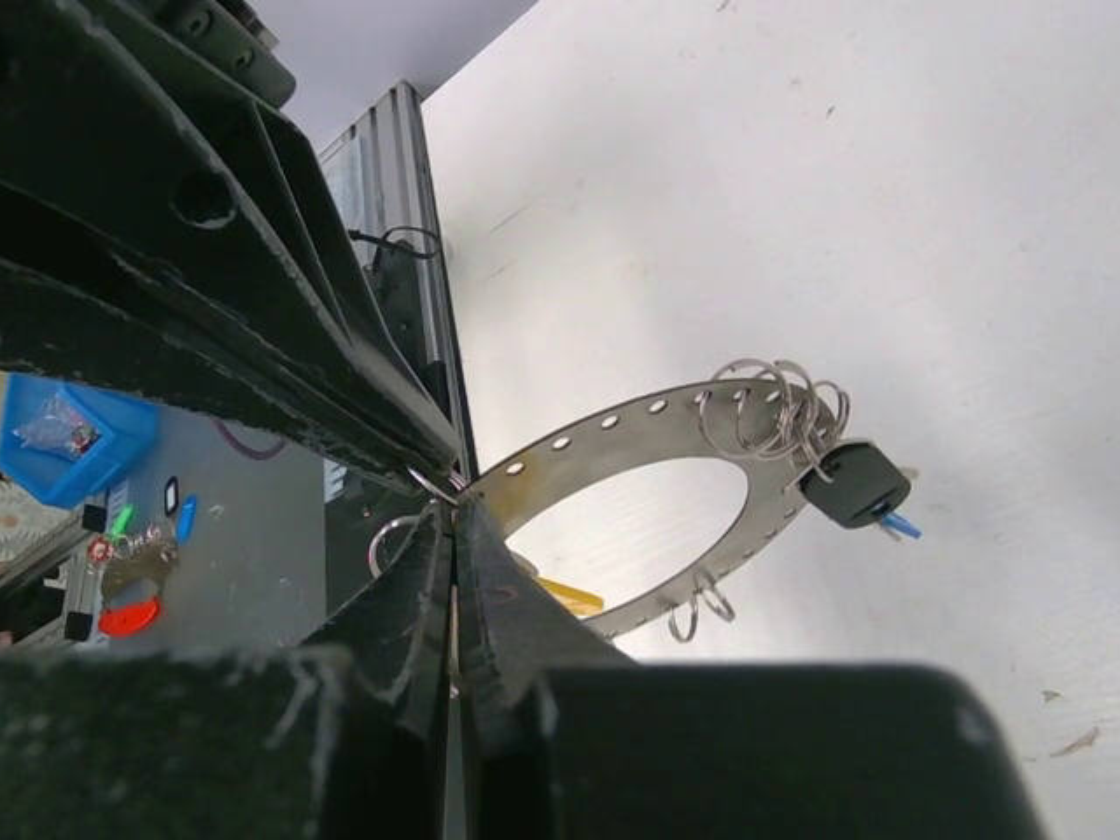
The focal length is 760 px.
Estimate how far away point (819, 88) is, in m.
0.421
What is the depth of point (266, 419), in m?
0.134
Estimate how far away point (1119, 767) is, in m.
0.252
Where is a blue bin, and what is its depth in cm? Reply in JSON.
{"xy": [62, 480], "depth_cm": 83.3}
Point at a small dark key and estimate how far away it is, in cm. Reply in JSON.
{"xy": [867, 490], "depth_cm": 18.9}
